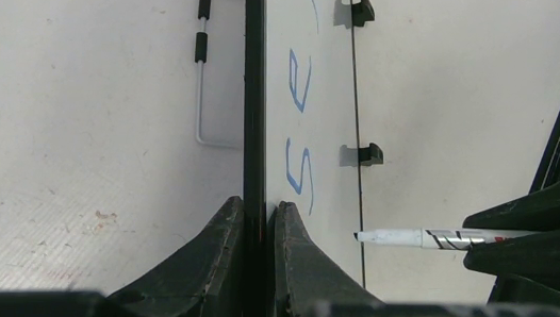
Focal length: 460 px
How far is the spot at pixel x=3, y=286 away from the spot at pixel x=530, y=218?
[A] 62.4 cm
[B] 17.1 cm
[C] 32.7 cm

[C]

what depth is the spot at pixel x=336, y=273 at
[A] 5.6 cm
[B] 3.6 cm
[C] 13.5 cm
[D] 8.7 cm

[D]

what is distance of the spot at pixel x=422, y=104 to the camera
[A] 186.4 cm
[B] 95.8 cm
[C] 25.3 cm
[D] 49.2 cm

[D]

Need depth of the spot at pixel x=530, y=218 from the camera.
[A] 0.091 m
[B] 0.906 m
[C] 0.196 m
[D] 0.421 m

[C]

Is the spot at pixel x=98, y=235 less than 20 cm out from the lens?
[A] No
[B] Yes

[A]

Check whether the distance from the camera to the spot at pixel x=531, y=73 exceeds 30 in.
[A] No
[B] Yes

[A]

